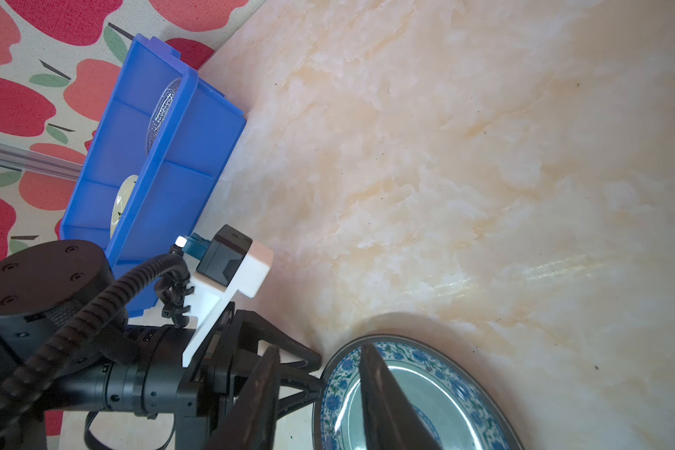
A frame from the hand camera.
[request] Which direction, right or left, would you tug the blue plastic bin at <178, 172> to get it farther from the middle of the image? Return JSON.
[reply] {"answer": "left"}
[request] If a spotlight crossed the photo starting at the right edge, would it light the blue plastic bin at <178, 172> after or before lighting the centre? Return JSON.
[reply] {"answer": "after"}
